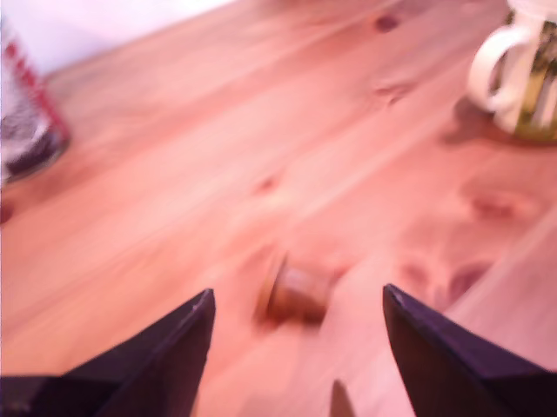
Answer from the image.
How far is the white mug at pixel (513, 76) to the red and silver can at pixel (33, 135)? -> 33.8 cm
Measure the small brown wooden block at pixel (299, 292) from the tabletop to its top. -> 2.8 cm
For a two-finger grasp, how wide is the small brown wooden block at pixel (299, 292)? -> 3.2 cm
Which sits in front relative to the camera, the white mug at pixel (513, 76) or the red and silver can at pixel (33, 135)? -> the white mug
